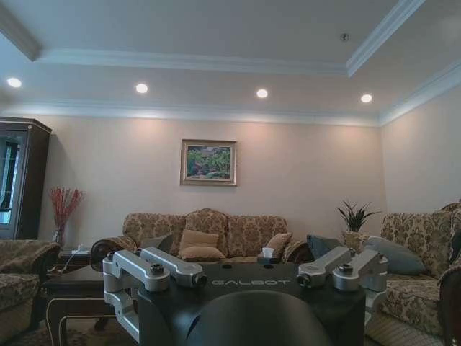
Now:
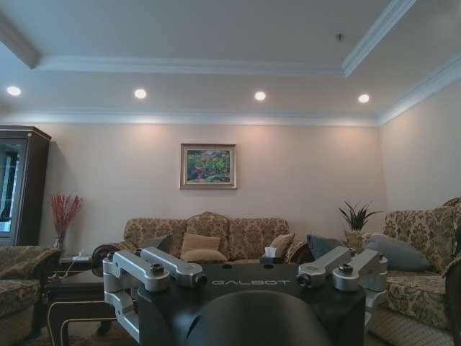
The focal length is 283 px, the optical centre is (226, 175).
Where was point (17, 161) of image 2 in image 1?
[17, 153]
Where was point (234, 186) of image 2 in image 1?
[234, 183]
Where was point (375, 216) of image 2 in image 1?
[374, 217]
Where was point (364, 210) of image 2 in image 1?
[362, 211]
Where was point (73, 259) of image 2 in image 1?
[72, 252]
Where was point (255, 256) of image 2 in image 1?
[253, 253]
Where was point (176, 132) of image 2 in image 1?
[177, 128]
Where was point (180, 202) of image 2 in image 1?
[179, 197]
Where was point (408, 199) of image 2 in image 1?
[406, 200]
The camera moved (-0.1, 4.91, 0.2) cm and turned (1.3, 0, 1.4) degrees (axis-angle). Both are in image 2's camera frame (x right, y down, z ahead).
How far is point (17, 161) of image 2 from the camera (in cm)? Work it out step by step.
Same point in image 1: (17, 153)
Lens distortion: small
Without the rotation = (17, 153) rotated by (-1.3, 0, -1.4) degrees = (17, 165)
Parallax in y = 165 − 161 = 4 px, too small to triangulate
Estimated depth ≈ 340.2 cm
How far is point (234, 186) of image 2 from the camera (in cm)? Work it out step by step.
Same point in image 1: (234, 183)
Lens distortion: small
Without the rotation = (234, 183) rotated by (-1.3, 0, -1.4) degrees = (234, 189)
Parallax in y = 189 − 186 = 3 px, too small to triangulate
Estimated depth ≈ 394.1 cm
